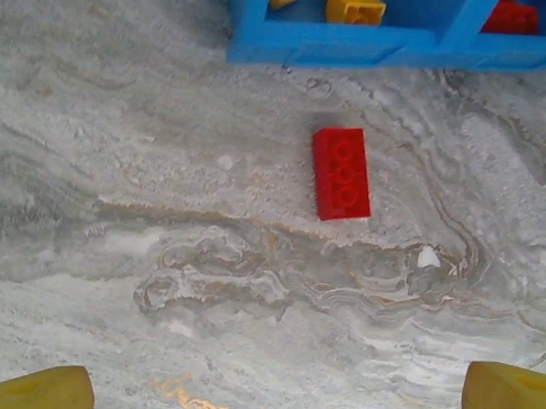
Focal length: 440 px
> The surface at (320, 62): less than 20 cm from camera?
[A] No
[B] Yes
A
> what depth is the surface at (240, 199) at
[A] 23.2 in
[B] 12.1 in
B
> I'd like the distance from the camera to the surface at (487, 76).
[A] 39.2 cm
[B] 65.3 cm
A
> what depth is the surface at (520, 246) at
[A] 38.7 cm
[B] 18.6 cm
A
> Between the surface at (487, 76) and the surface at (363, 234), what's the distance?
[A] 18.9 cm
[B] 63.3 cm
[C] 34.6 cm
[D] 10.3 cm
A
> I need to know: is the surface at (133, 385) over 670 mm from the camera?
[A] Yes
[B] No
B
